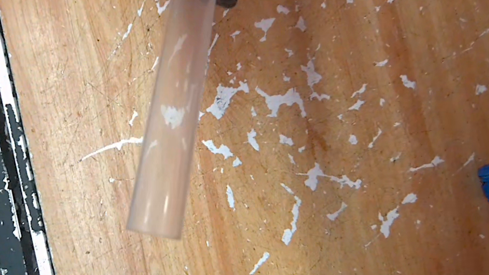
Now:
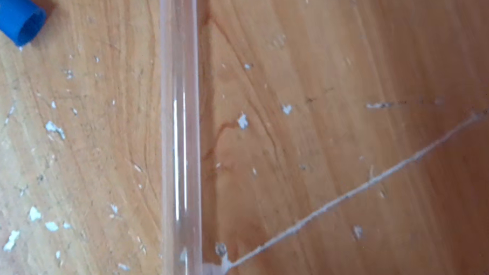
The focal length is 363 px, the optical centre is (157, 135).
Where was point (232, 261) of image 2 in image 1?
out of view
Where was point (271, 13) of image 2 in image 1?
out of view
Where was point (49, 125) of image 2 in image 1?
out of view
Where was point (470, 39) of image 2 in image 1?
out of view
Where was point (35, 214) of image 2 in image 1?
out of view
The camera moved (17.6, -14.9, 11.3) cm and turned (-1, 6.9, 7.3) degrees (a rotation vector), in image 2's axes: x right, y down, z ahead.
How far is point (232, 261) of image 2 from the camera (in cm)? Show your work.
Match in image 1: out of view, so can't triangulate
Depth ≈ 14.9 cm
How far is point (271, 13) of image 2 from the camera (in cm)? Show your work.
Match in image 1: out of view, so can't triangulate
Depth ≈ 14.7 cm
